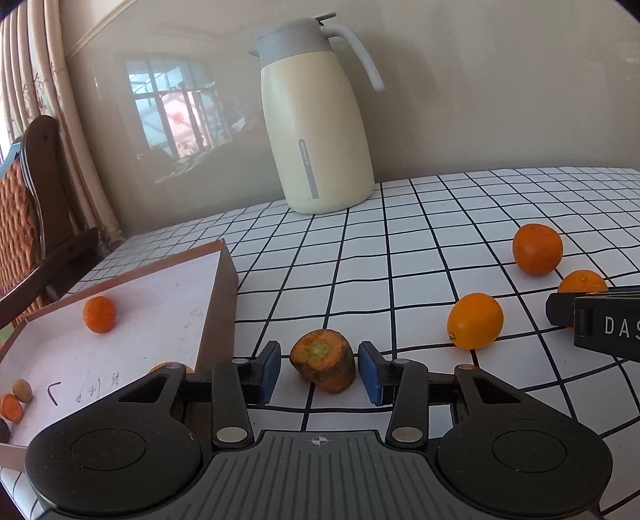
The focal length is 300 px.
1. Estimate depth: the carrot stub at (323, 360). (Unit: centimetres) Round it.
about 14 centimetres
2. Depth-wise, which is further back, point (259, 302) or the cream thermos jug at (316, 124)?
the cream thermos jug at (316, 124)
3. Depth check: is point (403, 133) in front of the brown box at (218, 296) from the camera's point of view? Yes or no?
no
